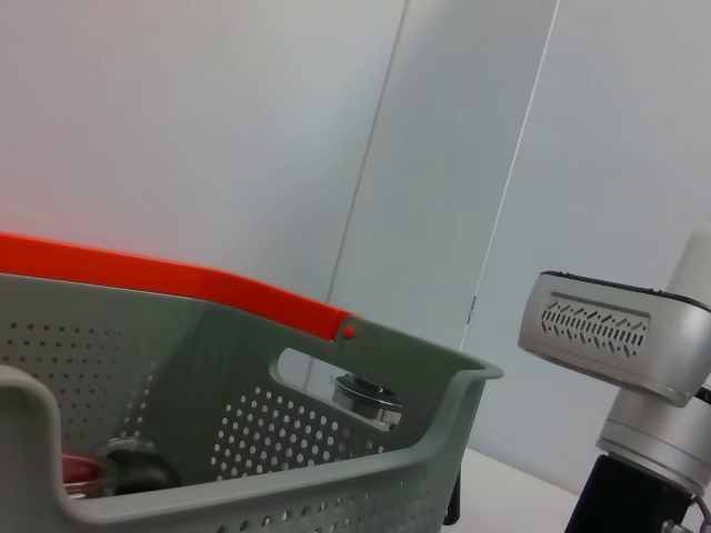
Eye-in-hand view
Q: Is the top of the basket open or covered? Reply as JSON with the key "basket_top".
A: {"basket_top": "open"}
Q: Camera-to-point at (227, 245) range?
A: Around 552 millimeters.
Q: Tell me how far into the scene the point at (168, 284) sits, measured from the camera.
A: Its depth is about 482 millimeters.
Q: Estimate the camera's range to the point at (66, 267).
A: Looks like 425 millimeters.
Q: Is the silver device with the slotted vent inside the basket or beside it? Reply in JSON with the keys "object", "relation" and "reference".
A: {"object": "silver device", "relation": "beside", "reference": "basket"}
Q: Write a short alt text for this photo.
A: Plastic basket beside a silver device
